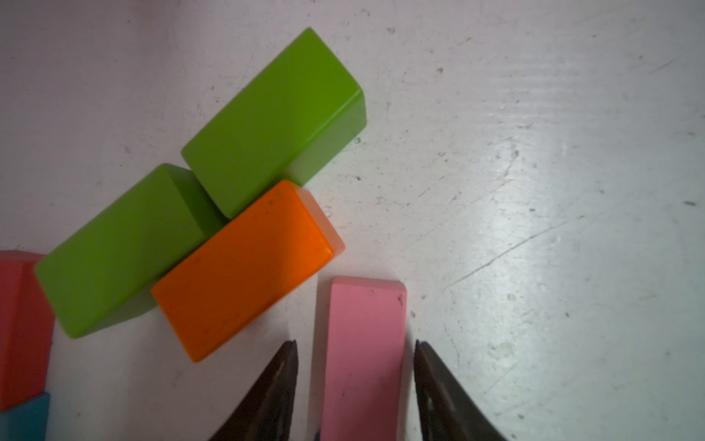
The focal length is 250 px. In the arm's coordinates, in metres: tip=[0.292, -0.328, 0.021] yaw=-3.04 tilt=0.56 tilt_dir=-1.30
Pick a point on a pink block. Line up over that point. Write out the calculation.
Pink block: at (365, 316)
Going straight down, the gripper lands at: (353, 356)
Offset right in the image ≈ 0.006 m
Offset up in the image ≈ 0.016 m
Image right, in the arm's axes = (cos(yaw), sin(yaw)) = (cos(-3.04), sin(-3.04)) = (-0.995, -0.101)
Image up, in the arm's axes = (-sin(yaw), cos(yaw)) = (0.101, -0.995)
Move = offset right · image right + offset up · image up = 0.006 · (-0.995, -0.101) + 0.016 · (0.101, -0.995) = (-0.004, -0.017) m
Goal = tip + move = (0.292, -0.328) + (-0.004, -0.017) = (0.288, -0.345) m
Length of the move = √((-0.004)² + (-0.017)²) = 0.017 m
Lined up before the move (within 0.02 m)? 0.017 < 0.02, so yes
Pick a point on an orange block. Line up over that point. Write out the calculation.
Orange block: at (243, 266)
Going straight down, the gripper lands at: (353, 356)
Offset right in the image ≈ -0.034 m
Offset up in the image ≈ 0.035 m
Image right, in the arm's axes = (cos(yaw), sin(yaw)) = (cos(-3.04), sin(-3.04)) = (-0.995, -0.101)
Image up, in the arm's axes = (-sin(yaw), cos(yaw)) = (0.101, -0.995)
Move = offset right · image right + offset up · image up = -0.034 · (-0.995, -0.101) + 0.035 · (0.101, -0.995) = (0.037, -0.031) m
Goal = tip + move = (0.292, -0.328) + (0.037, -0.031) = (0.329, -0.359) m
Length of the move = √(0.037² + (-0.031)²) = 0.048 m
Lined up before the move (within 0.02 m)? 0.048 ≥ 0.02, so no
